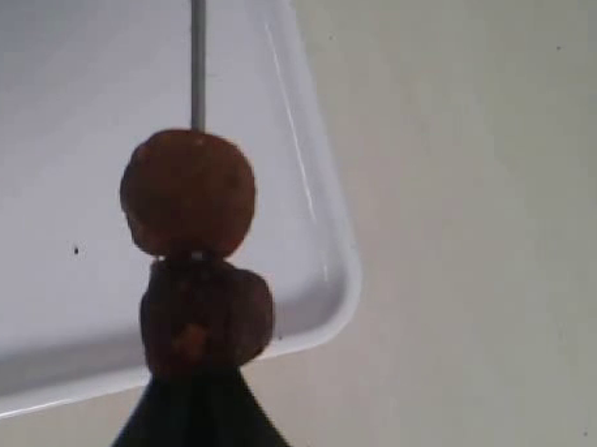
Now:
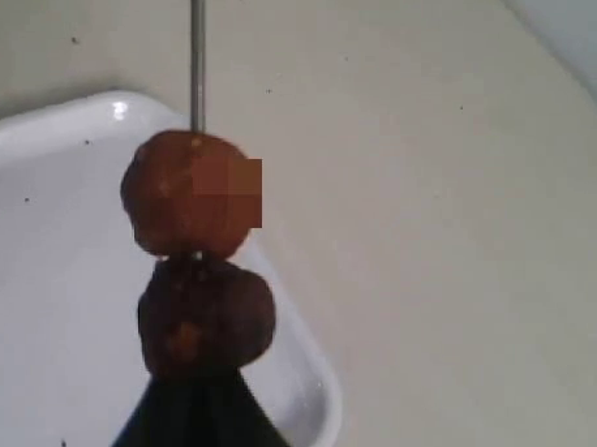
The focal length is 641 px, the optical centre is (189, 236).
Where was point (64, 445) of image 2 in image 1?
[75, 250]
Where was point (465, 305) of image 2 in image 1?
[500, 238]
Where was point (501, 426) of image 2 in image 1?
[496, 360]
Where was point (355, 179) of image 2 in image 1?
[435, 77]
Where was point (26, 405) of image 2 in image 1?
[46, 200]
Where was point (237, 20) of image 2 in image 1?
out of view
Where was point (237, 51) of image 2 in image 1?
out of view
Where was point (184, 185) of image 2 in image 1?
moved
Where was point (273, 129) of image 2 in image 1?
out of view
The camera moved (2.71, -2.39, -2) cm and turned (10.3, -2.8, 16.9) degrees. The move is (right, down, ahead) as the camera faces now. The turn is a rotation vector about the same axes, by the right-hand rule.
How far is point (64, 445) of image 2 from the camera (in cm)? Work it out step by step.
Same point in image 1: (75, 250)
Lens distortion: small
Corrected for the turn = (75, 250) rotated by (-10.3, 2.8, -16.9) degrees = (131, 394)
Disparity in x = 131 - 64 = 67 px
Pixels from centre = 131 - 189 = -58 px
Depth = (focal length * move right - pixels from centre * move ahead) / disparity = (641 * 2.71 - (-58) * (-2)) / 67 = (1737.11 - 116) / 67 = 1621.11 / 67 = 24.2 cm
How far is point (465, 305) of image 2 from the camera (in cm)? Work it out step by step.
Same point in image 1: (500, 238)
Lens distortion: small
Corrected for the turn = (500, 238) rotated by (-10.3, 2.8, -16.9) degrees = (544, 256)
Disparity in x = 544 - 465 = 79 px
Pixels from centre = 544 - 189 = 355 px
Depth = (focal length * move right - pixels from centre * move ahead) / disparity = (641 * 2.71 - 355 * (-2)) / 79 = (1737.11 - (-710)) / 79 = 2447.11 / 79 = 31.0 cm
